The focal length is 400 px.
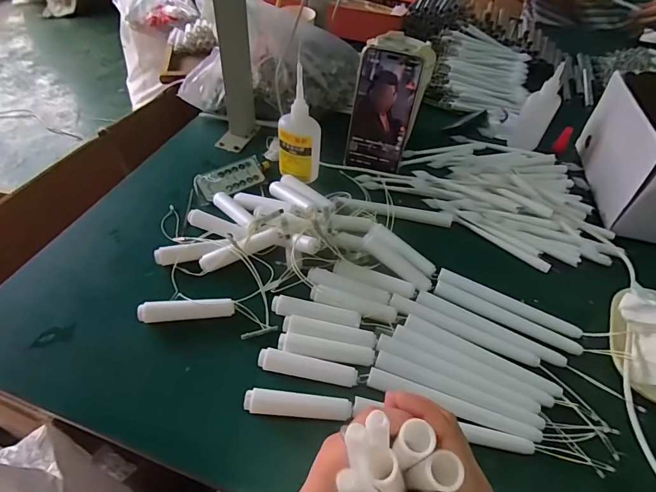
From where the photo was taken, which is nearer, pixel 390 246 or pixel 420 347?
pixel 420 347

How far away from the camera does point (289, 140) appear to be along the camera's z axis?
0.512 metres

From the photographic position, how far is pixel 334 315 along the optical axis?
40.6 centimetres

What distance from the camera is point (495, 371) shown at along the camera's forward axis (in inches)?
15.14

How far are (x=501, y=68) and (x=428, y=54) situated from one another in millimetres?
343

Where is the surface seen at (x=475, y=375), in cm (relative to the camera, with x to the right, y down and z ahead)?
(14.0, 12.3, 38.3)

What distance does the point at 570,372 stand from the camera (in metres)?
0.386

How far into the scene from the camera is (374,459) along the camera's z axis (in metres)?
0.194

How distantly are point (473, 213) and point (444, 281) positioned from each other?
12.3 centimetres

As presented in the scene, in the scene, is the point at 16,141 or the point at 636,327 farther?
the point at 16,141

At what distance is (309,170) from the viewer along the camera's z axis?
0.543 meters

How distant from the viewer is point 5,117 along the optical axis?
1.978 m

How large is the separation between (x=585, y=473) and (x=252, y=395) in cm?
28.5

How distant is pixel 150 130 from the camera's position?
1.046 metres

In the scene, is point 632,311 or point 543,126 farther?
point 543,126

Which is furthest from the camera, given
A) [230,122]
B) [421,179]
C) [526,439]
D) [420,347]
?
[230,122]

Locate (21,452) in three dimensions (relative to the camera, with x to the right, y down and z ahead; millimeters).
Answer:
(-315, 213, 414)

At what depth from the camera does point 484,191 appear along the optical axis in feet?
1.755

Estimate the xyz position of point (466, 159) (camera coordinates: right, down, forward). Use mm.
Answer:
(206, -129, 597)

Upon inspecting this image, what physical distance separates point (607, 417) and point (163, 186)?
1.802 ft

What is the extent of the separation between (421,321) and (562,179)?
1.089ft

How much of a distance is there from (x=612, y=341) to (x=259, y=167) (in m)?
0.458

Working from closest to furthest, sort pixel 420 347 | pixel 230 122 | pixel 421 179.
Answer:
pixel 420 347
pixel 421 179
pixel 230 122
